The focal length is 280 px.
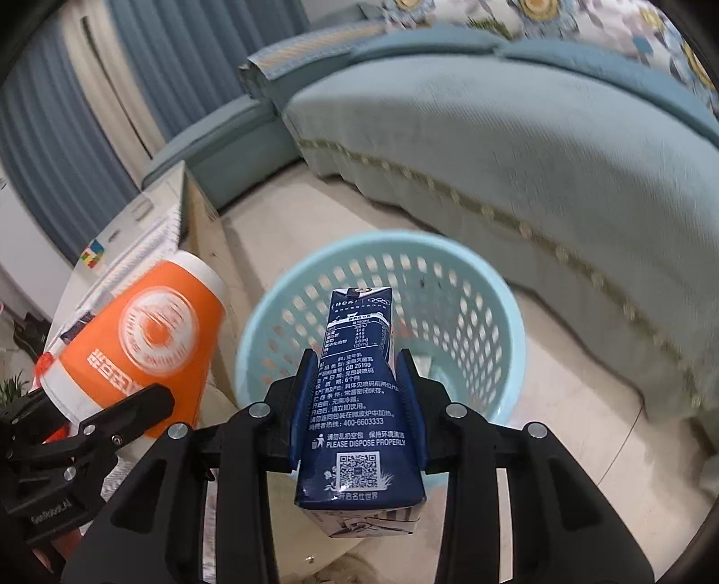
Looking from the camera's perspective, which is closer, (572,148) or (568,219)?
(572,148)

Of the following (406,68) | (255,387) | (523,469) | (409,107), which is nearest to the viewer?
(523,469)

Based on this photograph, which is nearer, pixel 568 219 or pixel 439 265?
pixel 439 265

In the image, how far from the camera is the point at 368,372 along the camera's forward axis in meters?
0.102

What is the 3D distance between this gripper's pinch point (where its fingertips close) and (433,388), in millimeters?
44

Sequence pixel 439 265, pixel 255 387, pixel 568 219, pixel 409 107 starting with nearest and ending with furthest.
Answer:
pixel 255 387 → pixel 439 265 → pixel 568 219 → pixel 409 107

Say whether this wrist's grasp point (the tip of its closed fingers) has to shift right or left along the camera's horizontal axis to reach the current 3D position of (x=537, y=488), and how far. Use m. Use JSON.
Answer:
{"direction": "right", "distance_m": 0.044}

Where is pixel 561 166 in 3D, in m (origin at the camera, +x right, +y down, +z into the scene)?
(0.283, -0.176, 0.281)

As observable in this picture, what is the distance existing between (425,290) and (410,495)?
0.947 ft

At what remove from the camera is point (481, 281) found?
0.806 ft

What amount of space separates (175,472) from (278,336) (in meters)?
0.261

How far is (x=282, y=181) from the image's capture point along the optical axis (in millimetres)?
1256

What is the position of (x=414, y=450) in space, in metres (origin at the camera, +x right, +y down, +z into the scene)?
(0.017, 0.050, 0.076)

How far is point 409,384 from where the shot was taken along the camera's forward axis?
96 mm

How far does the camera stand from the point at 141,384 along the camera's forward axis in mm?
96

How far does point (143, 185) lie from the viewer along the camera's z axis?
2.890 ft

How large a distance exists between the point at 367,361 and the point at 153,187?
3.535 ft

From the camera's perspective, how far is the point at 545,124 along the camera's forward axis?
269 mm

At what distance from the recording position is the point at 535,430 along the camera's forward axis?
65 millimetres

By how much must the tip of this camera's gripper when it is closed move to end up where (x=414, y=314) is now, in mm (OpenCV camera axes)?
(77, -5, 256)

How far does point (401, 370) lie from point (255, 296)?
77.5 centimetres

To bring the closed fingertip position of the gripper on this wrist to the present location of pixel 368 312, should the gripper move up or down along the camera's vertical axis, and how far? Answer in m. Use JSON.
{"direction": "up", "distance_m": 0.026}

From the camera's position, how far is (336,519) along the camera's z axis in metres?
0.067

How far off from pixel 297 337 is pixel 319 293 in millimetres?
61

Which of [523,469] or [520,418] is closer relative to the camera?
[523,469]

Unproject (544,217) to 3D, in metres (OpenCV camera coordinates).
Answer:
(0.303, -0.122, 0.367)

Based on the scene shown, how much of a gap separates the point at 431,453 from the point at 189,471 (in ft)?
0.222
